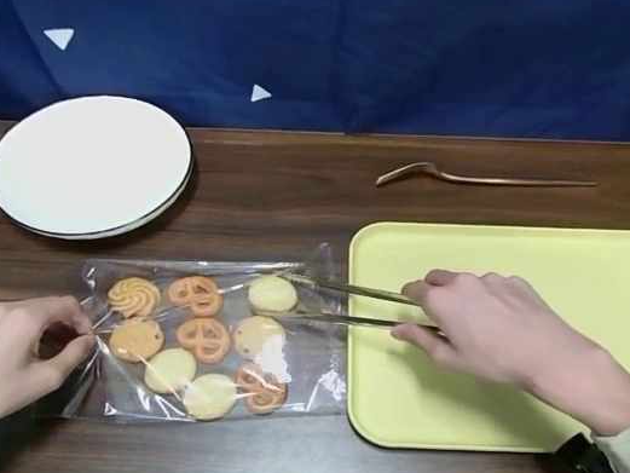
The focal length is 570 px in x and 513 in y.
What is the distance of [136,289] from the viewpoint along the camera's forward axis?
1.559ft

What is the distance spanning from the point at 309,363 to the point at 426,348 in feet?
0.376

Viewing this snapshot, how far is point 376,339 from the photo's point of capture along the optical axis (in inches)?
18.04

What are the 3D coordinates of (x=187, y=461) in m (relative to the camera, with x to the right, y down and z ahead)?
(-0.094, 0.184, 0.401)

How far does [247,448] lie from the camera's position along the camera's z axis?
41.0 centimetres

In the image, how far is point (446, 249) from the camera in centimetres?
48.4

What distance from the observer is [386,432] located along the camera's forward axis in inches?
16.40

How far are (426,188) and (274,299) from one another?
198 mm

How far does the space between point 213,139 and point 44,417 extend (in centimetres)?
32.9

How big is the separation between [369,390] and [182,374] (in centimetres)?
14.8

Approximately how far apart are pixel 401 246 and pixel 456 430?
17.4 centimetres

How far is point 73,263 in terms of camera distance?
50.3cm

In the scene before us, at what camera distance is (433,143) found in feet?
2.002

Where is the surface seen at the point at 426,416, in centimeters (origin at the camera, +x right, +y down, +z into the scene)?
(8.7, 15.4, 42.4)

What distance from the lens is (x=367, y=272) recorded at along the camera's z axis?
1.596ft

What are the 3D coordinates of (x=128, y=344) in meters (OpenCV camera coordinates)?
(-0.149, 0.096, 0.450)

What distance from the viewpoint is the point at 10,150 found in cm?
53.4

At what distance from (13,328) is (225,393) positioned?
15.8 centimetres
